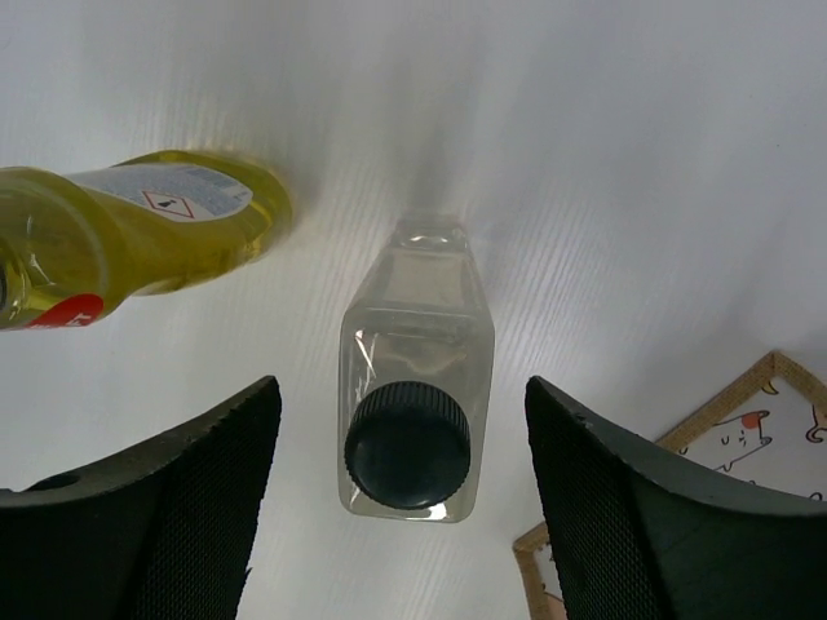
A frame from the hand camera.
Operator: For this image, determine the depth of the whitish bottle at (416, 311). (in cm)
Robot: 15 cm.
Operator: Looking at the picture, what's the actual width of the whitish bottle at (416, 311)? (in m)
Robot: 0.05 m.
